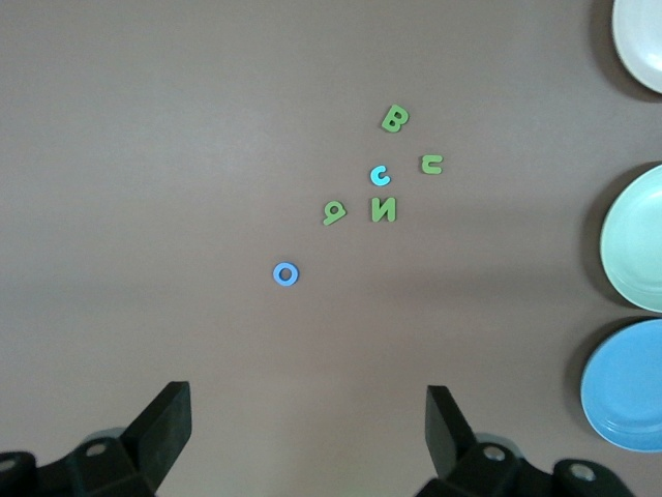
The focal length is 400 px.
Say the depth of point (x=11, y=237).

Looks like 55 centimeters.

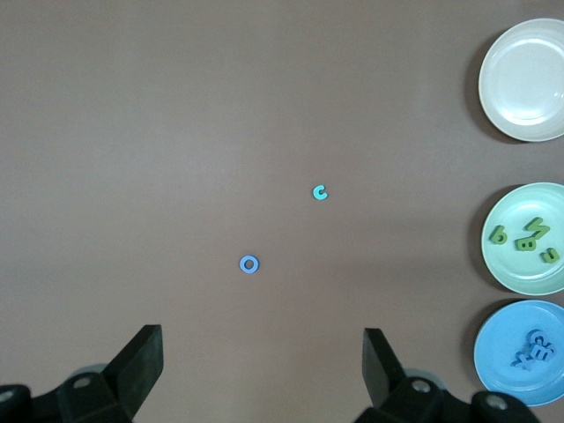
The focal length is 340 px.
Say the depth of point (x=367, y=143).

Looks like 60 centimeters.

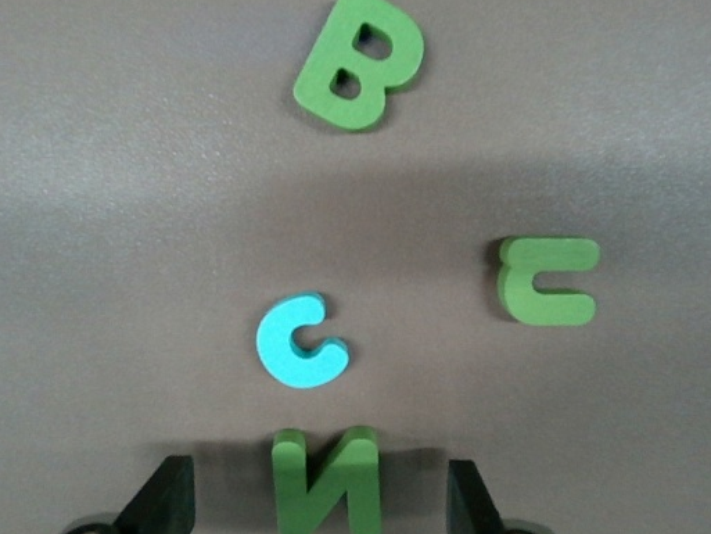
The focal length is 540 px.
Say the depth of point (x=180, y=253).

Looks like 15 centimeters.

